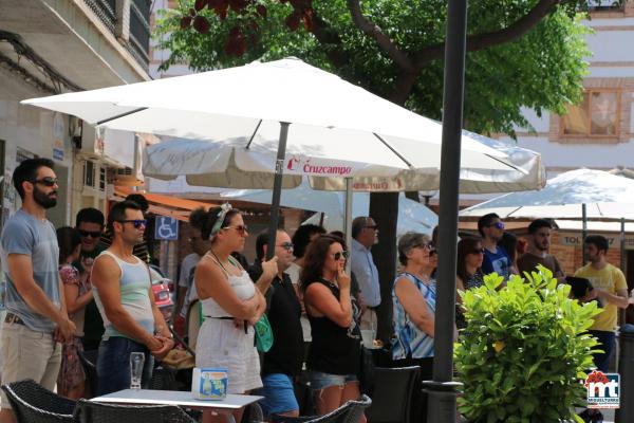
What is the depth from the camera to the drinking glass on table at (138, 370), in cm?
1331.0
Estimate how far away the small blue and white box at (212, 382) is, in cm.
1252.2
